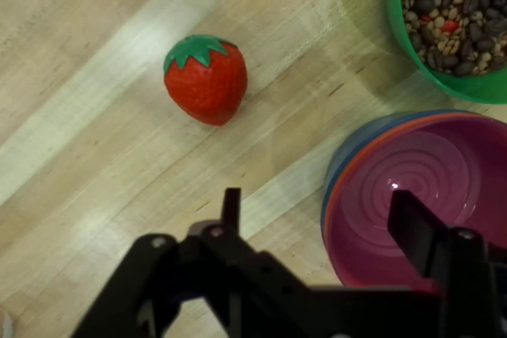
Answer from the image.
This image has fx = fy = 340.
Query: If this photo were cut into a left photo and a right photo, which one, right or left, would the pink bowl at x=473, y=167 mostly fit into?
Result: right
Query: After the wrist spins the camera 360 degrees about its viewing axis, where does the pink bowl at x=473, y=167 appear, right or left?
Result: right
